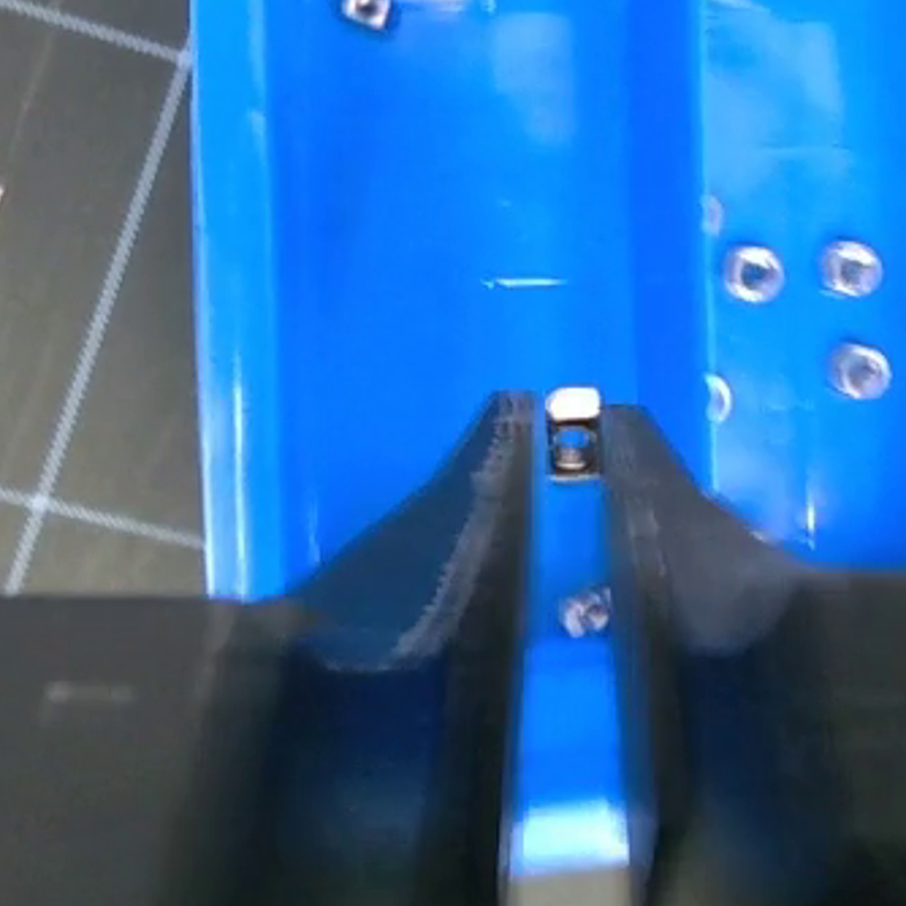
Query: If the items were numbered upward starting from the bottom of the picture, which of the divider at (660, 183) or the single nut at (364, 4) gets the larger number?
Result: The single nut
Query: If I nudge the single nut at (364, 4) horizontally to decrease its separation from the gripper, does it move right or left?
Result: Right
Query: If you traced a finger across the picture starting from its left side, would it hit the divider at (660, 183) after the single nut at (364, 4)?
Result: Yes
